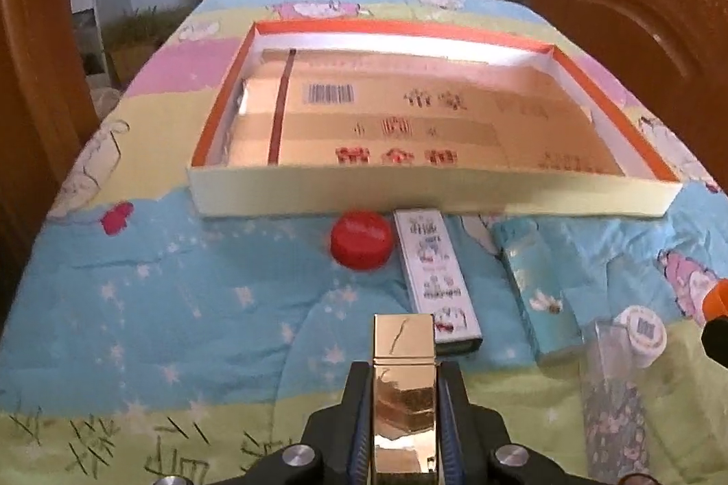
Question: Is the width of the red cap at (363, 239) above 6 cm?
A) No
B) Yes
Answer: A)

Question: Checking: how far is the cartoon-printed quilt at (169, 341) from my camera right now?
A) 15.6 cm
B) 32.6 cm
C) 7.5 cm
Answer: A)

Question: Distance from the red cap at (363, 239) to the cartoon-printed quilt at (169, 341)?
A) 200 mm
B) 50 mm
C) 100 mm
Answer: C)

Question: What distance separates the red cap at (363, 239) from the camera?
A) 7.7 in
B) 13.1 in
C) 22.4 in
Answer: A)

